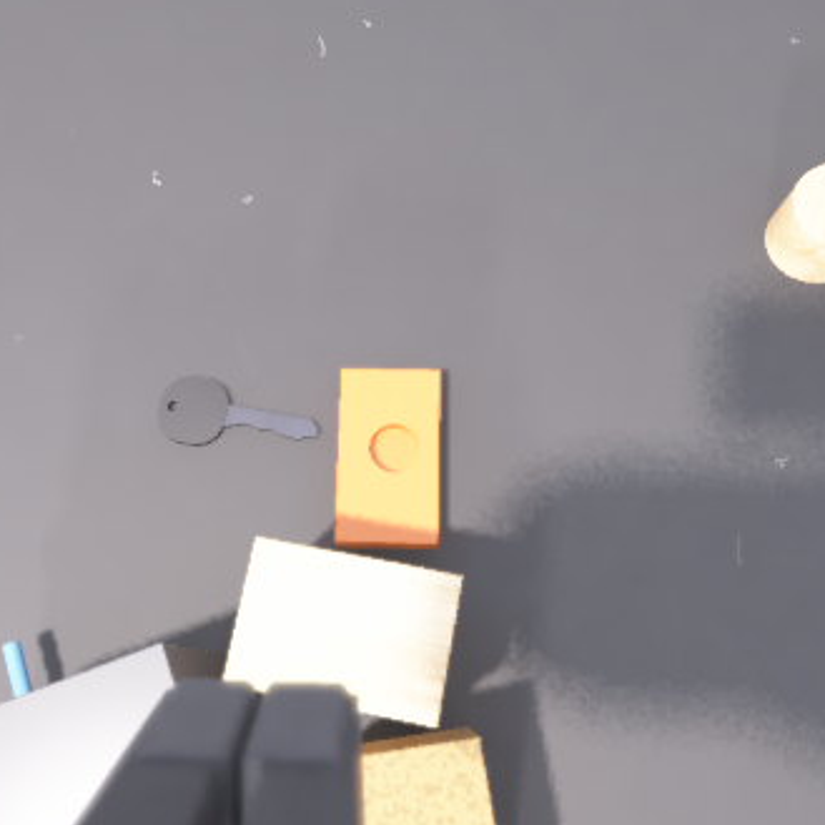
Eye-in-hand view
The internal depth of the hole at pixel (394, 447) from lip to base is 0.006 m.
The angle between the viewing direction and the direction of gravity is 18 deg.
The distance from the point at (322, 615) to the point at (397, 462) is 0.083 m.
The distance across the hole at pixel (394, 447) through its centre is 0.017 m.
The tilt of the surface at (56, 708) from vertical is 90 deg.
